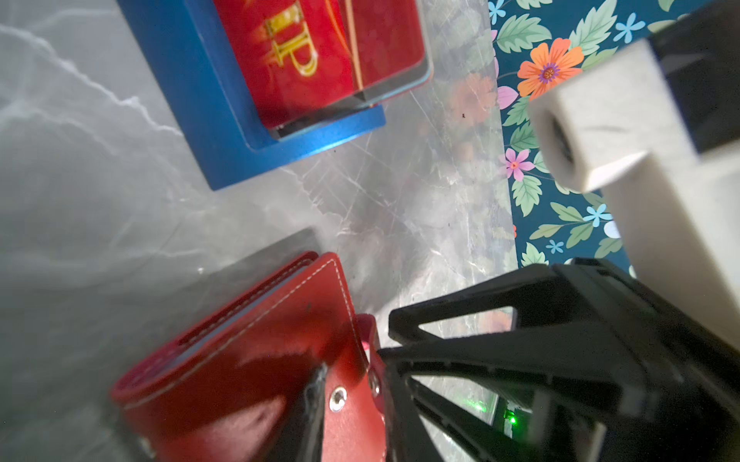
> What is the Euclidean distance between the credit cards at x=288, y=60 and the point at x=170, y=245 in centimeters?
6.0
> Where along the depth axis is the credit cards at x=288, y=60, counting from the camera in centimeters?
7.2
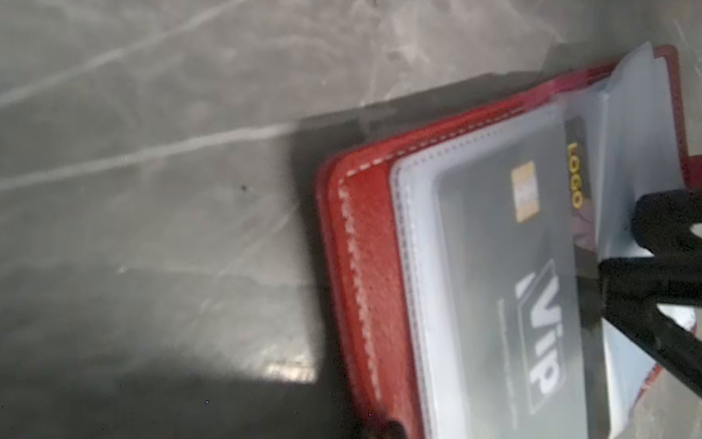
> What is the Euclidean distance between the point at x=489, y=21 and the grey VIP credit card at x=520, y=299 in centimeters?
5.9
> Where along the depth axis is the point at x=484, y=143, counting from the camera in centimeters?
10.5
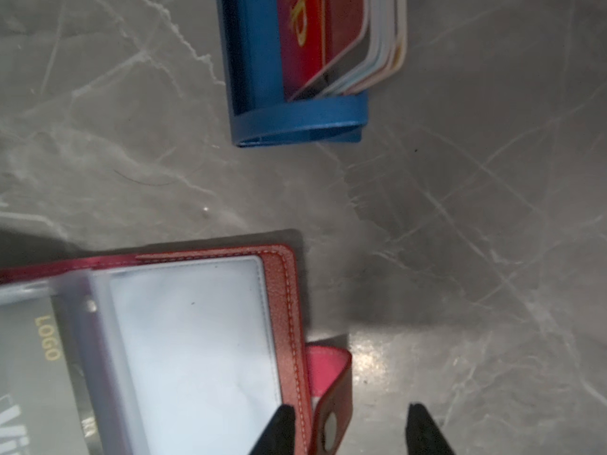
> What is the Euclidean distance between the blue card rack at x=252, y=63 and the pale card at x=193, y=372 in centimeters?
10.7
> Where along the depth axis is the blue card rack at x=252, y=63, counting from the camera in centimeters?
10.1
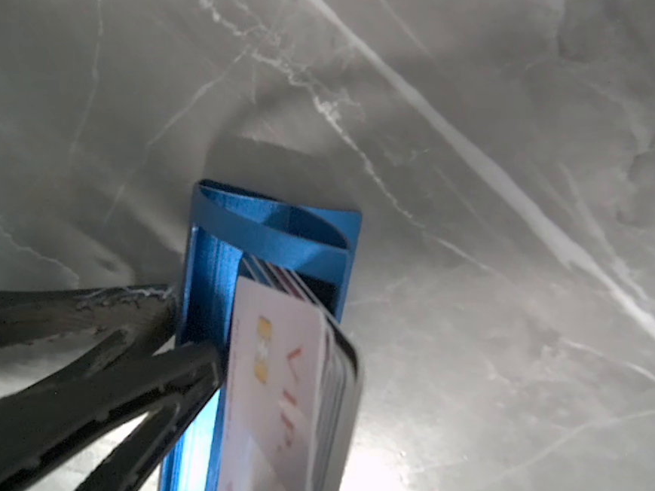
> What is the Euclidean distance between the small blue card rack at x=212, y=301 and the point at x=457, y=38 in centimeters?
8.8
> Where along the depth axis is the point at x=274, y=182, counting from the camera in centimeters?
13.7
